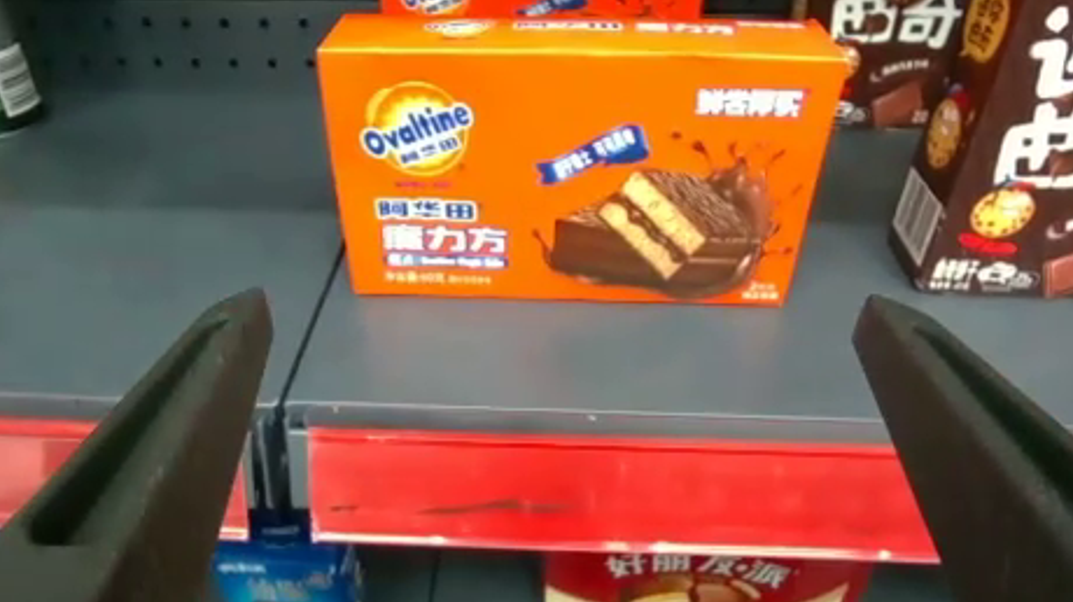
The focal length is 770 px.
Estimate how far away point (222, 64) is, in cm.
46.3
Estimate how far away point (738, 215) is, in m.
0.27
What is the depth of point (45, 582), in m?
0.07
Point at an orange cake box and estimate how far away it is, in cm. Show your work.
Position in the image: (577, 157)
Edge pixels: (329, 150), (819, 164)
Size in the image = sqrt((819 - 329)^2 + (164 - 150)^2) = 490 px
Real size: about 16.6 cm
Distance = focal length * real size / size in the image = 770 * 16.6 / 490 = 26.1 cm
